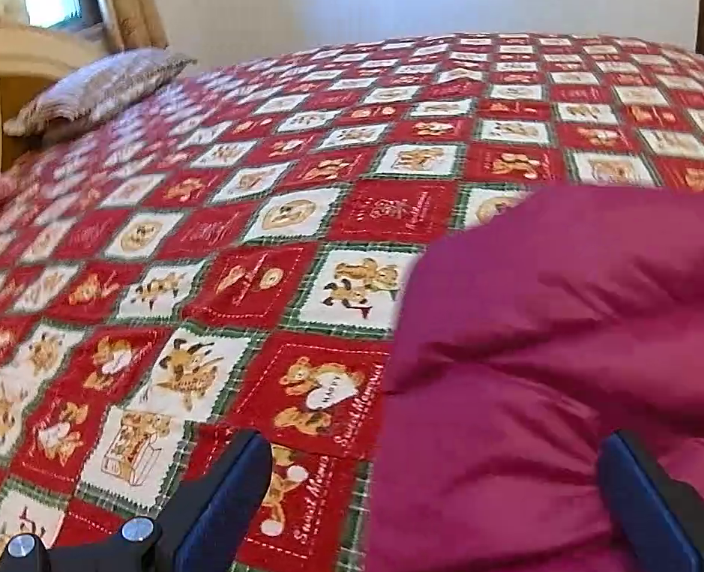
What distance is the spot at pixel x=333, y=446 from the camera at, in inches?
Approx. 8.7 inches

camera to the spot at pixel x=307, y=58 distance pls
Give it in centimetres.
Approx. 112.1 centimetres

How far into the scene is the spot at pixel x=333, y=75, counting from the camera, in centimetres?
Approx. 86.3 centimetres

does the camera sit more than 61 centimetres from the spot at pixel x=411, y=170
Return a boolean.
False

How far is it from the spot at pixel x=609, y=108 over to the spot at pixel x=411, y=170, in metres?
Approx. 0.319 metres

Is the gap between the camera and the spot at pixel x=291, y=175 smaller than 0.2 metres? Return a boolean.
False

